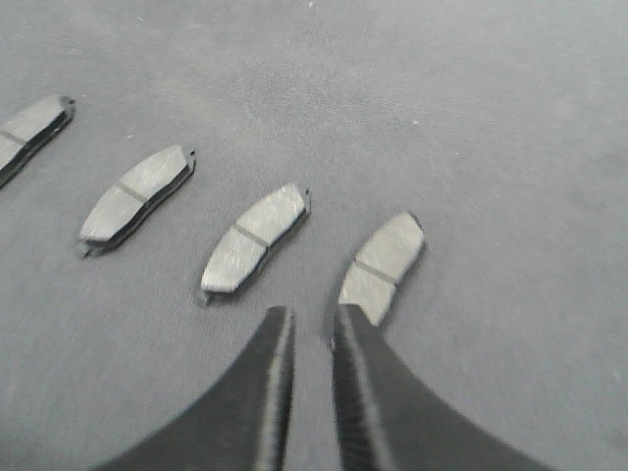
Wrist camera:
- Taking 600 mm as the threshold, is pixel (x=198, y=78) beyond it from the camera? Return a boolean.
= False
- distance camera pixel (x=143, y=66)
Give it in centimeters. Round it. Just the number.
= 45
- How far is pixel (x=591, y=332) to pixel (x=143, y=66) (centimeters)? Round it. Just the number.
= 42
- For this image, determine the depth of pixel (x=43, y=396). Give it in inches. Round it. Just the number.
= 12
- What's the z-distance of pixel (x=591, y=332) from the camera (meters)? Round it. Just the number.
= 0.31
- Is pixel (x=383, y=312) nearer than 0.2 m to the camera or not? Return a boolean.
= False
